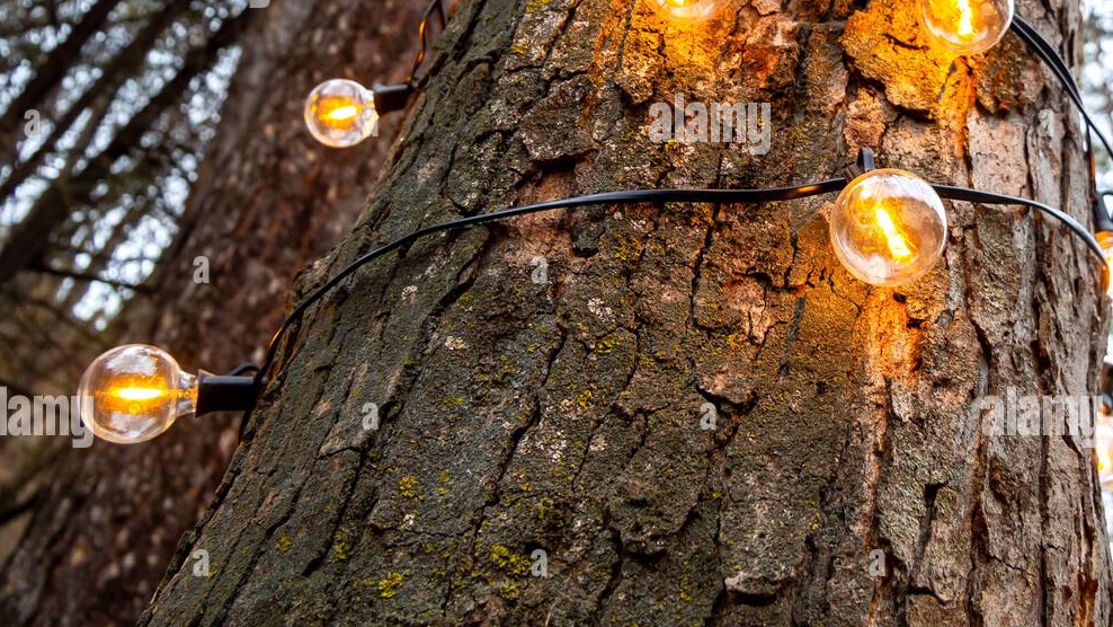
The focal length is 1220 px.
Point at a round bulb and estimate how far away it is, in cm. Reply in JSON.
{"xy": [889, 228], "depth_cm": 41.2}
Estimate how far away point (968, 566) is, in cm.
39.4
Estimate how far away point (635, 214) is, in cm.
43.6
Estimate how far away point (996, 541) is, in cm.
40.4
